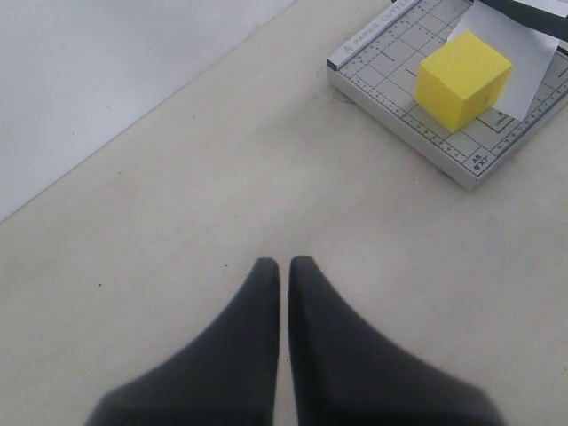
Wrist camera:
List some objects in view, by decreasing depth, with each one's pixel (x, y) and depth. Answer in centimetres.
- gray paper cutter: [376, 68]; 50.4 cm
- white paper: [531, 52]; 47.4 cm
- yellow cube: [466, 75]; 40.9 cm

